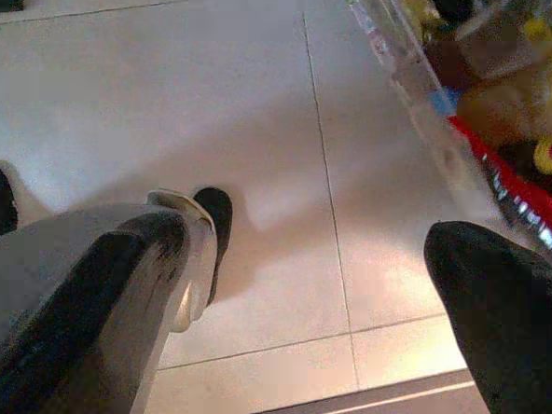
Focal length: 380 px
farther from camera (pixel (x=330, y=18) vs pixel (x=376, y=401)):
pixel (x=376, y=401)
farthest of pixel (x=149, y=310) and pixel (x=348, y=362):
pixel (x=348, y=362)
pixel (x=12, y=60) depth from viewpoint (meters):
0.564
pixel (x=102, y=168) z-depth (meters):
0.605
pixel (x=308, y=62) range from camera (meters):
0.603
direct distance pixel (x=12, y=60)–pixel (x=348, y=362) (meters):
0.732
